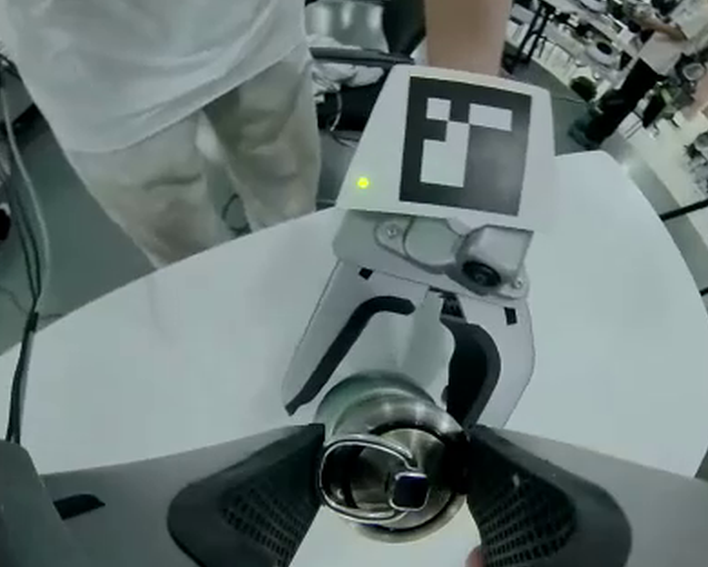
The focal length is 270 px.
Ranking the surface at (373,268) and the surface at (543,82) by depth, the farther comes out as the surface at (543,82).
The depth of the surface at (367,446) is 8.3 cm.
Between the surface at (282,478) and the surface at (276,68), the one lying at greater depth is the surface at (276,68).
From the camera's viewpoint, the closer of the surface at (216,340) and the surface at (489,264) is the surface at (489,264).
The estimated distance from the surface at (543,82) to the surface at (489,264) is 269.9 cm.
